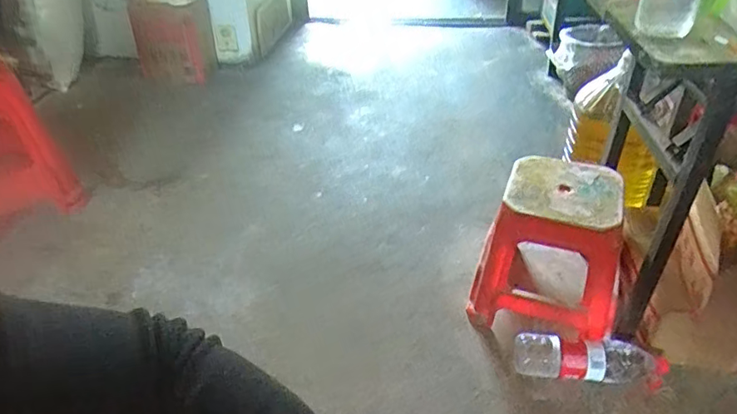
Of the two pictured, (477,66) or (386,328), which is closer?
(386,328)

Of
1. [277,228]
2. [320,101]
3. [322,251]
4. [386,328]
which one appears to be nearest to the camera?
[386,328]

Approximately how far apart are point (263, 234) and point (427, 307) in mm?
604

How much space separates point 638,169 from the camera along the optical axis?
4.788 ft

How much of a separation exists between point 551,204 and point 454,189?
2.042 ft

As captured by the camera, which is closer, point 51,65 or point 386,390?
point 386,390

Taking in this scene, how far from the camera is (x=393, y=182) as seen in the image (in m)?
1.851

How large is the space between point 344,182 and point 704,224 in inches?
43.16

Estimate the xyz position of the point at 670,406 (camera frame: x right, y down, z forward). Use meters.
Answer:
(0.626, 0.413, 1.134)

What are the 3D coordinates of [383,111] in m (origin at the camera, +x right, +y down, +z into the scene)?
(0.060, -0.391, 2.243)

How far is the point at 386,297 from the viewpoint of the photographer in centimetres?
144.7

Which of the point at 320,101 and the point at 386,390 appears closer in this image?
the point at 386,390

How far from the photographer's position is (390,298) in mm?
1441

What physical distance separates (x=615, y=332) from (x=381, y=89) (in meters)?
1.464

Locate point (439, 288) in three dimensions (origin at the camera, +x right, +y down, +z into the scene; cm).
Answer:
(18.9, 21.5, 145.0)

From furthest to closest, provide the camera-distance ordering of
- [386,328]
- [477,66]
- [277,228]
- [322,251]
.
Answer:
[477,66] > [277,228] > [322,251] > [386,328]

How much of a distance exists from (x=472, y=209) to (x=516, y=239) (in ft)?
1.617

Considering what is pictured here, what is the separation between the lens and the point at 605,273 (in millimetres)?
1196

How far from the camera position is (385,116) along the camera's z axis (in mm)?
2197

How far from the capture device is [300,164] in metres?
1.991

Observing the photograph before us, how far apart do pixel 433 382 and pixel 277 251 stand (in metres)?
0.622

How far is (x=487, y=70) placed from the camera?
9.158 feet

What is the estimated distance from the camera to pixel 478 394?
3.923ft
